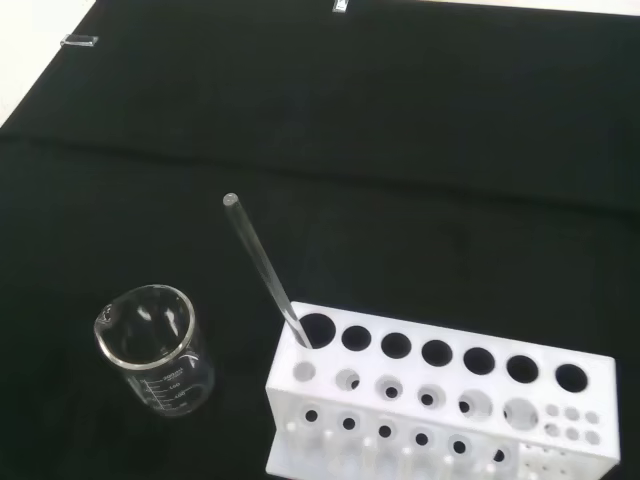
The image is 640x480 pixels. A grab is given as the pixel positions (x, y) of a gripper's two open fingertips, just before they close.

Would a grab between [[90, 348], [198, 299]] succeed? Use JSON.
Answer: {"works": true}

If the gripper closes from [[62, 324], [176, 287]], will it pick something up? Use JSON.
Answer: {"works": false, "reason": "slips"}

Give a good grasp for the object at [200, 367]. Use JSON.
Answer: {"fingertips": [[98, 375], [210, 314]]}

